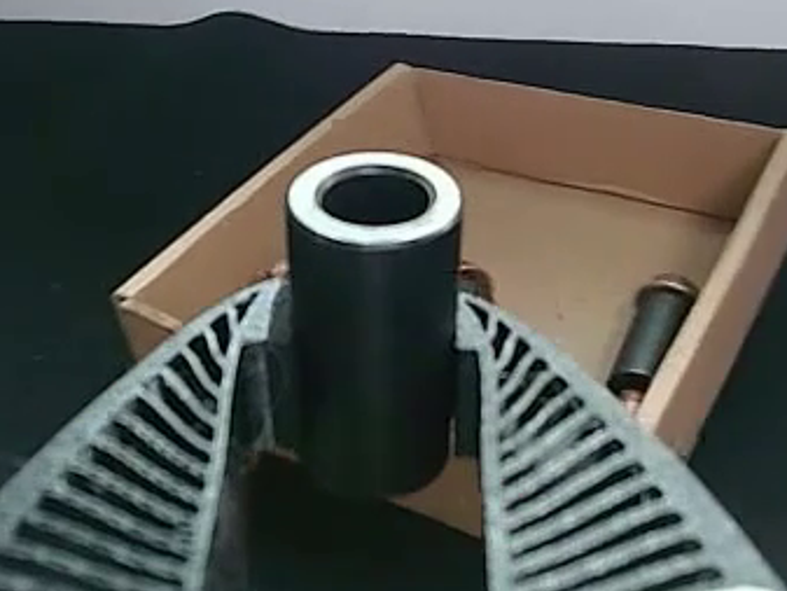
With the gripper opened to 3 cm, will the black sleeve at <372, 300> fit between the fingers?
Yes.

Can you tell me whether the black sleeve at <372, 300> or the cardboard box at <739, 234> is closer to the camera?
black sleeve

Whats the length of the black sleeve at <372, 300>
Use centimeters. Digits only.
4.1

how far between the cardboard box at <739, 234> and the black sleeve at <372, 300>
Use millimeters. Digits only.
209

